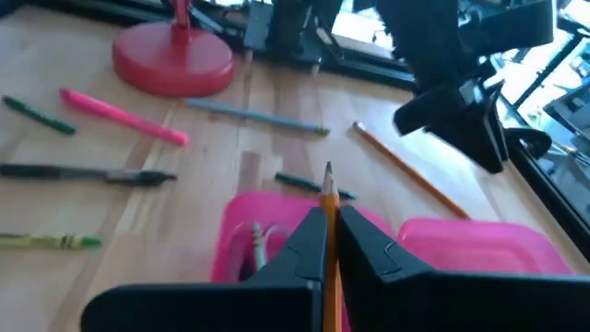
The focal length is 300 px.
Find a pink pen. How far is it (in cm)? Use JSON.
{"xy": [80, 101], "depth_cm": 29.7}
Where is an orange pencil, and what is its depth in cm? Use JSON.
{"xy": [330, 208], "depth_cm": 9.9}
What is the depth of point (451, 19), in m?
0.244
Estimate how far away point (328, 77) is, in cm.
49.1
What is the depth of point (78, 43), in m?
0.373
